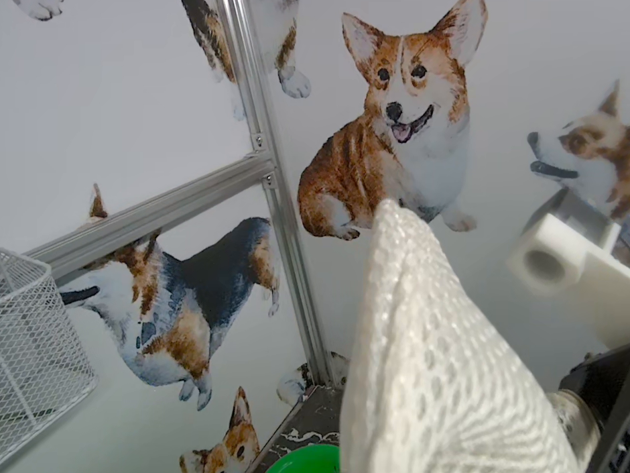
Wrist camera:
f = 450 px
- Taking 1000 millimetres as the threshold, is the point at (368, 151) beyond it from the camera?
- Nope.
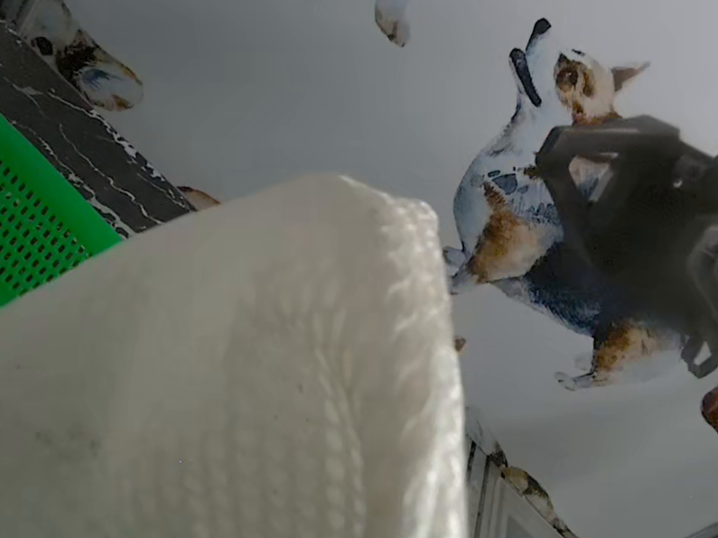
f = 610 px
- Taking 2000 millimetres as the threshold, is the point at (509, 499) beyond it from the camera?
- Nope.
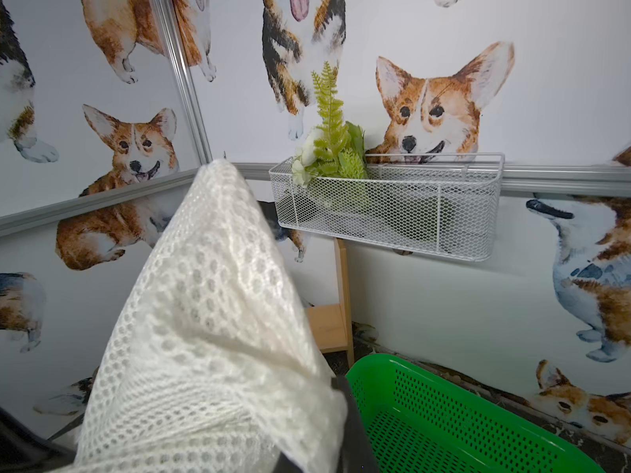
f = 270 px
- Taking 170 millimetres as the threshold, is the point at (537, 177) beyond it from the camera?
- Yep.
